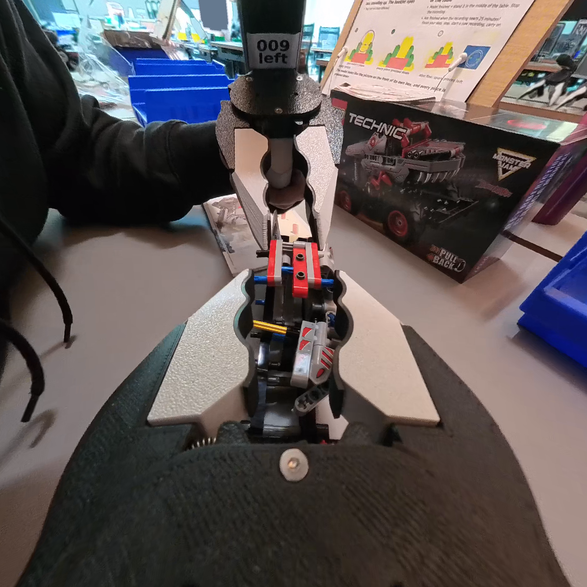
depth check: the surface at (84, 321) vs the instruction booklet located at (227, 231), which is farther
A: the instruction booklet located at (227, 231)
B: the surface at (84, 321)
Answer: A
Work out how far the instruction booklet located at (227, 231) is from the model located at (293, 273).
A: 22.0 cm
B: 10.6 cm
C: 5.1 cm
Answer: A
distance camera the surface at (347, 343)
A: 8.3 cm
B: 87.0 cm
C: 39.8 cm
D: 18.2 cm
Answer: A
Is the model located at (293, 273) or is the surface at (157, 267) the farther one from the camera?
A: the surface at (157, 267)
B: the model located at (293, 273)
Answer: A
